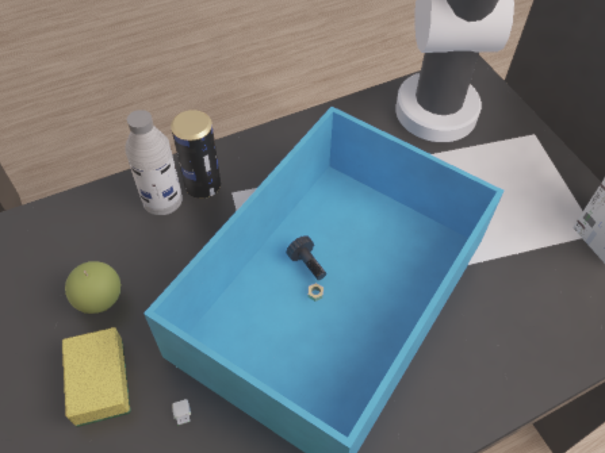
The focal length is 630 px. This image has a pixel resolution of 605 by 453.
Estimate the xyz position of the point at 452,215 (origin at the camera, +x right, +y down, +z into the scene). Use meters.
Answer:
(0.210, -0.015, 0.869)

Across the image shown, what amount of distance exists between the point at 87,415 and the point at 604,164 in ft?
3.01

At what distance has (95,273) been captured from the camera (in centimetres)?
78.2

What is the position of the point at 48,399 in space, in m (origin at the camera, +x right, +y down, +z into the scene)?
(-0.298, 0.203, 0.754)

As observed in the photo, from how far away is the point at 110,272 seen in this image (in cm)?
79.4

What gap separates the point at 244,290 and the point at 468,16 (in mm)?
466

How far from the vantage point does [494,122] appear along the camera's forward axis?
1.02 meters

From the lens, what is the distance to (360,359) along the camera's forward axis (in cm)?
78.0

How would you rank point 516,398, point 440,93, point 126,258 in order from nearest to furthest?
point 516,398
point 126,258
point 440,93

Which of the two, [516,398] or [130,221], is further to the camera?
[130,221]

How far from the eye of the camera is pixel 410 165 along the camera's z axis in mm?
845

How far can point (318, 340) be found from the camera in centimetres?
79.4

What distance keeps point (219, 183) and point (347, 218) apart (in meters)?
0.19

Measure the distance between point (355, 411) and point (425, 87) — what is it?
49.8cm

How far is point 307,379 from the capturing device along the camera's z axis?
76.5 centimetres

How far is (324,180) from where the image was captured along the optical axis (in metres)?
0.94

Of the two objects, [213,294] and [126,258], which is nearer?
[213,294]
